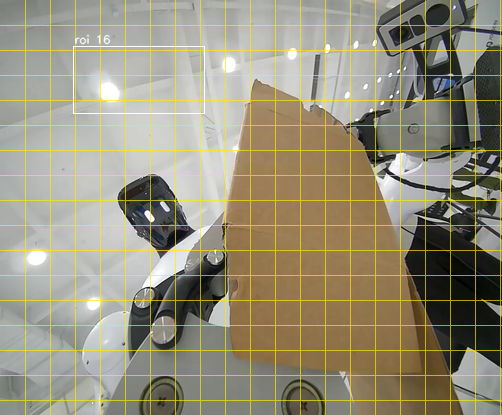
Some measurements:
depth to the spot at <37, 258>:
2.8 meters
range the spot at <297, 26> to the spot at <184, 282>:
4.6 meters
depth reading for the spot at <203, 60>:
2.7 meters
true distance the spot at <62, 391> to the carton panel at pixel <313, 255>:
6.6 meters
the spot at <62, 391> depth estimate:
3.6 meters
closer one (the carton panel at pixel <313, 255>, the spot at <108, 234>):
the carton panel at pixel <313, 255>
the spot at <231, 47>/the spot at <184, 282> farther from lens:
the spot at <231, 47>
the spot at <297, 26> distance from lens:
3.1 meters
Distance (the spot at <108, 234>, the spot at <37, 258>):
1.0 meters
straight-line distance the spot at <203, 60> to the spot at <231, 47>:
0.5 meters
